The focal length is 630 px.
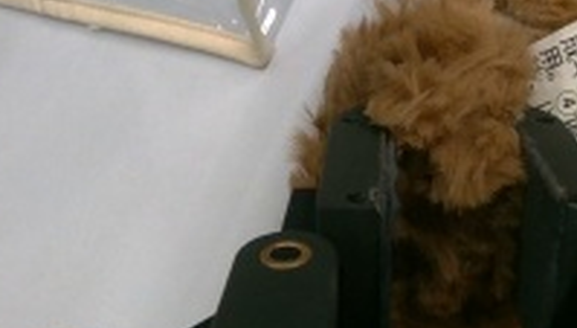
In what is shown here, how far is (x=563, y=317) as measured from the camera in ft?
0.238

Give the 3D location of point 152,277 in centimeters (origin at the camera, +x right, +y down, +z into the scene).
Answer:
(-4.9, 4.1, 24.7)

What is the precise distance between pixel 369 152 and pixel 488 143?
0.058ft

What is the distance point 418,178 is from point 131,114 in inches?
7.97

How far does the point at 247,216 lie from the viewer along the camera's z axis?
247mm

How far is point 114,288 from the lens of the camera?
249mm

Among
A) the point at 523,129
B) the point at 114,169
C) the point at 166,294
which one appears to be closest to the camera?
the point at 523,129

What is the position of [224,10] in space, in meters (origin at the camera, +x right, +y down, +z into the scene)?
(-0.027, -0.069, 0.283)

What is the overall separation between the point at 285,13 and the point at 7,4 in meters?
0.133

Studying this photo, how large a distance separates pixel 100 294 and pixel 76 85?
0.092 m

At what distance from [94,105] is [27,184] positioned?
0.040 m

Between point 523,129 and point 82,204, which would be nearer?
point 523,129

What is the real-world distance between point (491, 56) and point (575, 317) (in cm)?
4.0

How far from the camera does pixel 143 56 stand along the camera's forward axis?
28.3 cm

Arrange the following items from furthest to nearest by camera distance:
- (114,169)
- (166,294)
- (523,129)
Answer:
1. (114,169)
2. (166,294)
3. (523,129)

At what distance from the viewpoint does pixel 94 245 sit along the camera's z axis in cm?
25.7

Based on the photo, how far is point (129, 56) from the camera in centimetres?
28.5

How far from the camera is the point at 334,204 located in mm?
75

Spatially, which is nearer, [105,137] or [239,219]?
[239,219]

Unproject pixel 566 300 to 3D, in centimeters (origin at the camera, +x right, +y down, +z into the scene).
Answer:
(3.3, 1.6, 7.2)

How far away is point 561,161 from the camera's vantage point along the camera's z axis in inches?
3.09

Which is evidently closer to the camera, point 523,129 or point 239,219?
point 523,129

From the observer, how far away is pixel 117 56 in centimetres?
28.6
